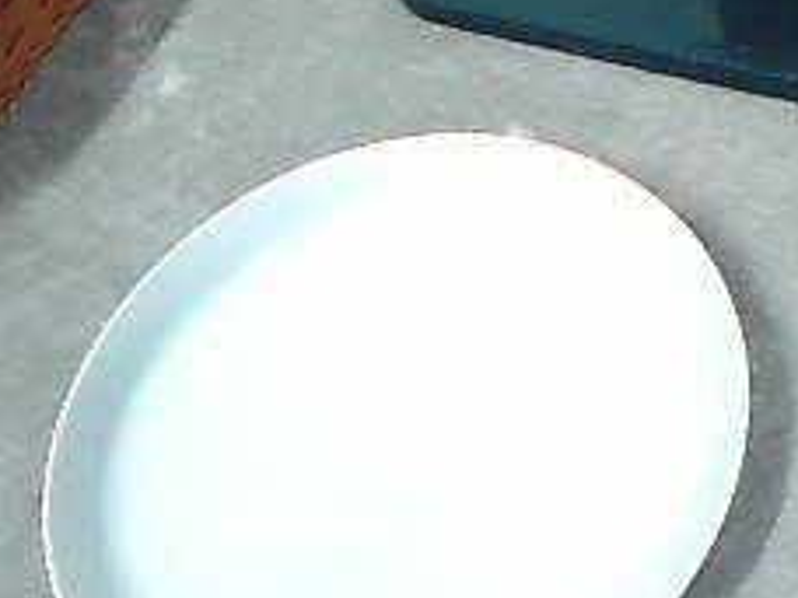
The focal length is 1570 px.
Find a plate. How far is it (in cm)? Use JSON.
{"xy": [404, 438], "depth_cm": 41.1}
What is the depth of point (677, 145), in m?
0.45
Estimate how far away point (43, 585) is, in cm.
41.8
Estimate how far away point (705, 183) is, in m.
0.44
